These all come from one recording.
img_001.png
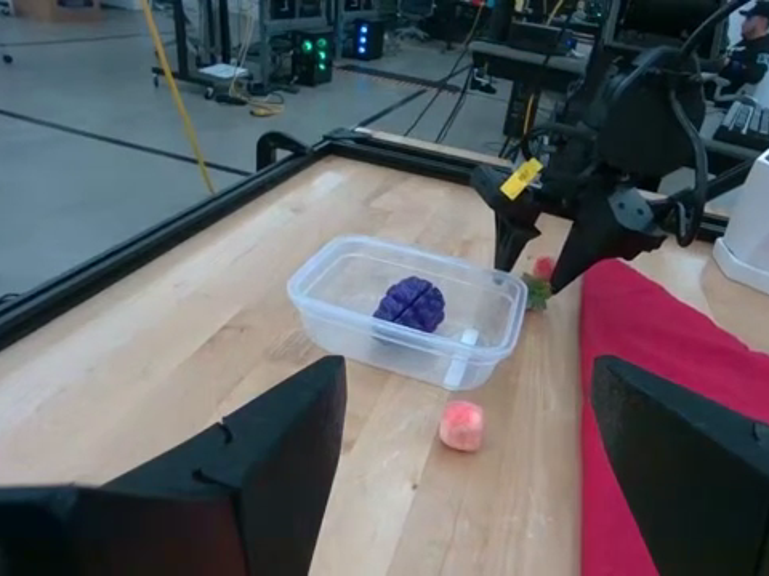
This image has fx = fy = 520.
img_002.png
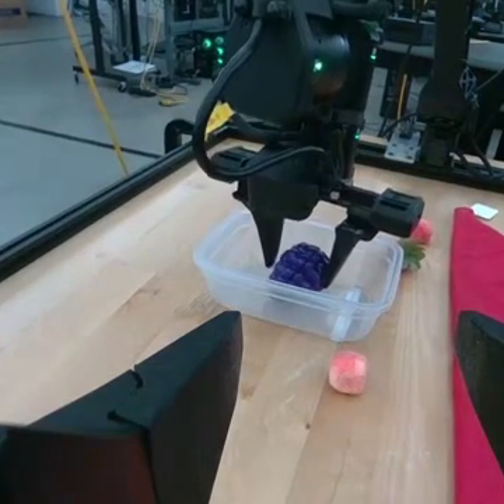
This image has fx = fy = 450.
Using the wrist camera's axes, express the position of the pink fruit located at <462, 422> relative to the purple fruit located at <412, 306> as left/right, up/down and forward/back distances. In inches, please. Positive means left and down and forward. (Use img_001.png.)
-1.3, +2.8, -2.8
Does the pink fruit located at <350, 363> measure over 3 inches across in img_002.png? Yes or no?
No
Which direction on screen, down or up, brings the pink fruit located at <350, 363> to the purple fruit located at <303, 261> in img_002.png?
up
